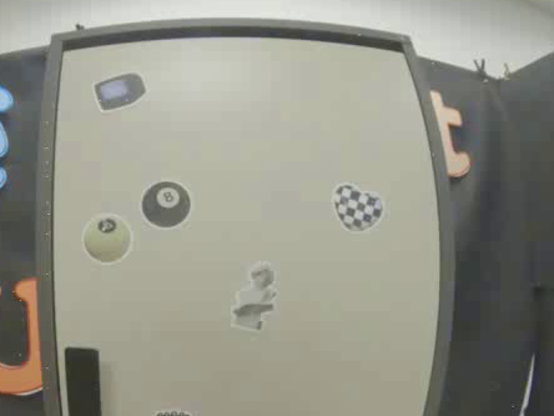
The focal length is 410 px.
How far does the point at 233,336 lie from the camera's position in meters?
0.323

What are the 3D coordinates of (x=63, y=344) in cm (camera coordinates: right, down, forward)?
(-18.3, 13.1, 29.8)

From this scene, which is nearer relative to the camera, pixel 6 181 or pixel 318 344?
pixel 318 344

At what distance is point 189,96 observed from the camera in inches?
14.32

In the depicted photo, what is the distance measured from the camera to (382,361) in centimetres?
33.8

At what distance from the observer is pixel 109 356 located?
0.991ft

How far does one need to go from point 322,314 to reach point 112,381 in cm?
19.5

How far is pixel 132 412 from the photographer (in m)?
0.294

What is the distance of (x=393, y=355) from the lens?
341 mm

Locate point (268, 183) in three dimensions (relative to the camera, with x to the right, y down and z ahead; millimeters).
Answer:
(-6, -25, 356)

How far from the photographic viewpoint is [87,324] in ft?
1.003

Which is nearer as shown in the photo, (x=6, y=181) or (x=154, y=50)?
(x=154, y=50)

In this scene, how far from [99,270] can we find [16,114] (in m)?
0.831

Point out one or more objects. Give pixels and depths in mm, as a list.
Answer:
- shoe cabinet (247, 316): 328 mm
- dark upright bar (84, 412): 286 mm

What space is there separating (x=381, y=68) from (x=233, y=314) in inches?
12.61

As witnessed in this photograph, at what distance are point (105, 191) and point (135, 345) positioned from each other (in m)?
0.156

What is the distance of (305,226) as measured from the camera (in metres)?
0.352
